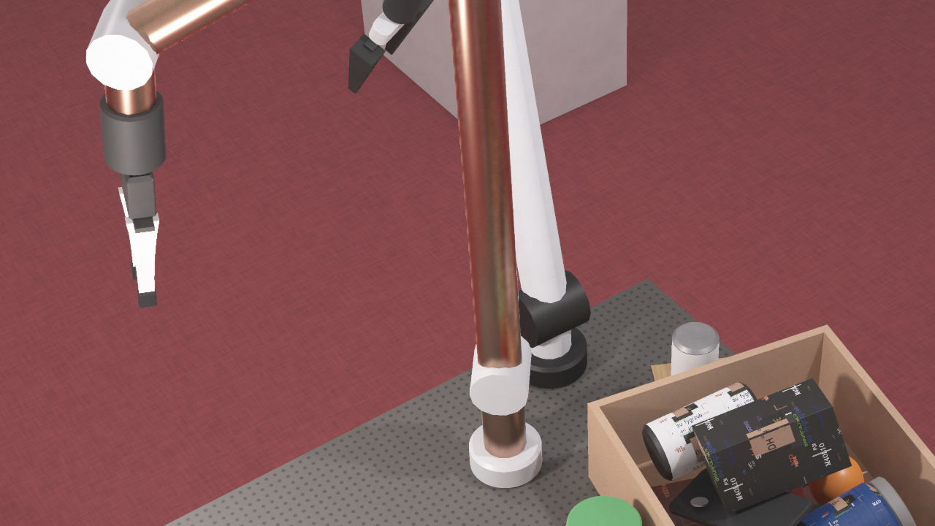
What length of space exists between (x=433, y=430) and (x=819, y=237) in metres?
1.71

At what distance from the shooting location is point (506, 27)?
192.1 cm

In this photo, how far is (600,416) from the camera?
76.88 inches

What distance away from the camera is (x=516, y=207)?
6.674 ft

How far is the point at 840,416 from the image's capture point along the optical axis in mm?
2056

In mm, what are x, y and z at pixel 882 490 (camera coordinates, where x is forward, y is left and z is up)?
(1855, -431, -236)

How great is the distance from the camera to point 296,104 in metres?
4.08

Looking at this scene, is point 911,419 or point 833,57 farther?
point 833,57

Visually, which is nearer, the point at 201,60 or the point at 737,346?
the point at 737,346

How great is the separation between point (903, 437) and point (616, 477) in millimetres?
311

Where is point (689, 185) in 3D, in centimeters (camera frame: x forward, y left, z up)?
(378.1, -46.9, 16.3)

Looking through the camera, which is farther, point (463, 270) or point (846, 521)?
point (463, 270)

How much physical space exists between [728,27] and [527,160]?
2322 mm

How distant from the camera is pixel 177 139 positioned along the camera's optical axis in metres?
4.00

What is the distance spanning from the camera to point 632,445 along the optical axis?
2028 millimetres

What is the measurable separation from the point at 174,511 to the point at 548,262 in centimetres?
134.2

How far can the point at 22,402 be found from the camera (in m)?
3.40

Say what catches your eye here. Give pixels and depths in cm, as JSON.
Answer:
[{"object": "box", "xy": [772, 446], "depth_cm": 184.7}, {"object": "coin", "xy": [699, 502], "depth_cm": 190.8}]
